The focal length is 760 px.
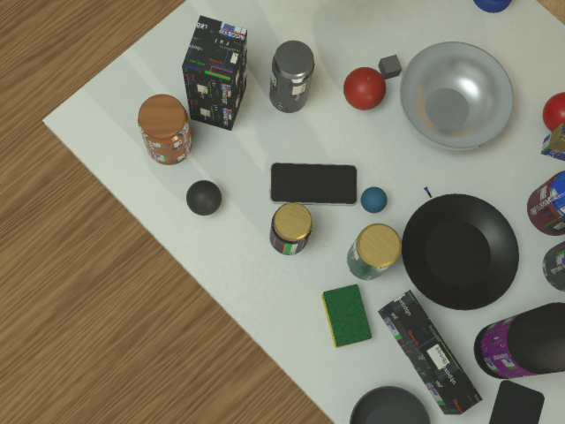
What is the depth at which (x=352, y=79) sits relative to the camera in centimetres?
124.8

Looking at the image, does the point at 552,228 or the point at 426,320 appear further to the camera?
the point at 552,228

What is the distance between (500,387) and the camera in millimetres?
1184

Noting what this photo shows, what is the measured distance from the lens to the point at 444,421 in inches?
46.22

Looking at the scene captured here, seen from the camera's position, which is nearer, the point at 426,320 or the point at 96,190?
the point at 426,320

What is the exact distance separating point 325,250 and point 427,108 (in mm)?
306

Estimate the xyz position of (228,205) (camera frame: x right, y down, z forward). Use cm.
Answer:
(-8.8, -1.1, 124.3)

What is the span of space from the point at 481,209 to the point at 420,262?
0.446 feet

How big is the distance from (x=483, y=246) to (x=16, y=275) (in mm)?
1119

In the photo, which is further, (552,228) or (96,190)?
(96,190)

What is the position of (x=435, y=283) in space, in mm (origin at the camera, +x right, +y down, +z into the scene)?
(244, 115, 1219)

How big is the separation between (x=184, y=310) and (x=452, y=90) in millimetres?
850

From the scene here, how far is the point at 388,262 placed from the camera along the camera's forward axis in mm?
1109

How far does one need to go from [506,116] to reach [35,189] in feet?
3.79

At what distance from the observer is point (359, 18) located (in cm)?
134.2

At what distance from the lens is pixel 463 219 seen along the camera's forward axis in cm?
125.3

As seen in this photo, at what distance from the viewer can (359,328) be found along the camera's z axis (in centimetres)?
117.5

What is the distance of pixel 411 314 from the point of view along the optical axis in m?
1.12

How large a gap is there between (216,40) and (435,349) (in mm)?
547

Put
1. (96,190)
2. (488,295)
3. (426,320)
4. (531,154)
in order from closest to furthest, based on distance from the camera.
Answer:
1. (426,320)
2. (488,295)
3. (531,154)
4. (96,190)

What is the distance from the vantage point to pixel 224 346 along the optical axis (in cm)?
179.7

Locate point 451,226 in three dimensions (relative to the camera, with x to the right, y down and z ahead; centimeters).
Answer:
(27.7, 2.4, 125.0)

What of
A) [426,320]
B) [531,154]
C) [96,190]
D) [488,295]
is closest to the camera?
[426,320]
